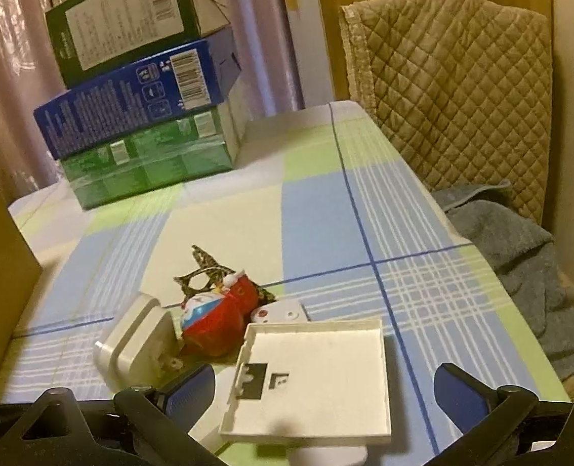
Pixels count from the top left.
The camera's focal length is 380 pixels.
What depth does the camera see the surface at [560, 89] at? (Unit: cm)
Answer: That's 63.0 cm.
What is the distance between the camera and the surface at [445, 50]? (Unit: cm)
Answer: It's 56.9 cm away.
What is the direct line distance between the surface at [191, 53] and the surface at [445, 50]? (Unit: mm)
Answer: roughly 426 mm
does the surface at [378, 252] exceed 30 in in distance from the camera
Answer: nope
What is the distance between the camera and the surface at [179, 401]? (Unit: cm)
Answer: Roughly 10.0 cm from the viewpoint.
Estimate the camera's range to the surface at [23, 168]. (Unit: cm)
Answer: It's 150.4 cm away.
